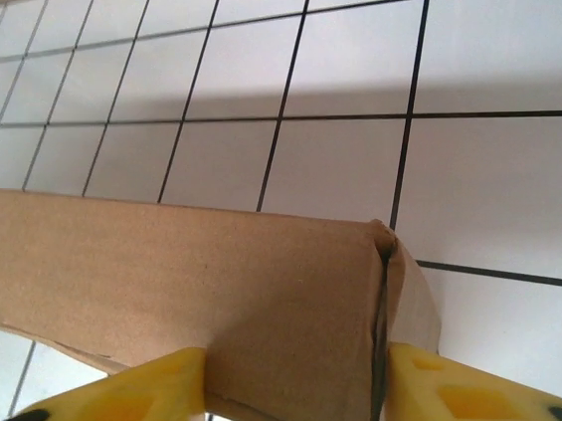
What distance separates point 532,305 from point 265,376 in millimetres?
185

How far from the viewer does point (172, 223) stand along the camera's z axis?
0.357 ft

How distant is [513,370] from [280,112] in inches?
9.20

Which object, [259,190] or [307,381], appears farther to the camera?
[259,190]

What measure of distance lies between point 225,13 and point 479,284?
32.6 centimetres

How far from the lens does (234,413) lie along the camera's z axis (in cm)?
8.5

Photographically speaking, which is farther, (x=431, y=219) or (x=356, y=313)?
(x=431, y=219)

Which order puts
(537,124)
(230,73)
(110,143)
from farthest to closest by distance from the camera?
(110,143) → (230,73) → (537,124)

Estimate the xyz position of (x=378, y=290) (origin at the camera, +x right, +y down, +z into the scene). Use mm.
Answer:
(21, 17, 84)

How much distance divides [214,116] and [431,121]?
7.08 inches

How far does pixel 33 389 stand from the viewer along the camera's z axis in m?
0.335

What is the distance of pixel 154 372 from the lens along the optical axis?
0.076 meters

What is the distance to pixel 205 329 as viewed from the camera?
93 millimetres

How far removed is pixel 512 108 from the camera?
0.793 ft

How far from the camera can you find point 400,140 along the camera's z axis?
10.48 inches

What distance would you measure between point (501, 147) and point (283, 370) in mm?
217

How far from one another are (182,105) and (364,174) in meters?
0.191

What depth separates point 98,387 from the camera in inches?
2.80

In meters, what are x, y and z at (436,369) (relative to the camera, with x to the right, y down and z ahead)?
(0.030, 0.031, 0.075)

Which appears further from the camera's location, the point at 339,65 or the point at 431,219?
the point at 339,65

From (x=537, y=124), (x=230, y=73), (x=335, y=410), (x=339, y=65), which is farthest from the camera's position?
(x=230, y=73)

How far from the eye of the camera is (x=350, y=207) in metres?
0.266

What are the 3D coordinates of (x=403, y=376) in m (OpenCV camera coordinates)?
(0.024, 0.033, 0.075)
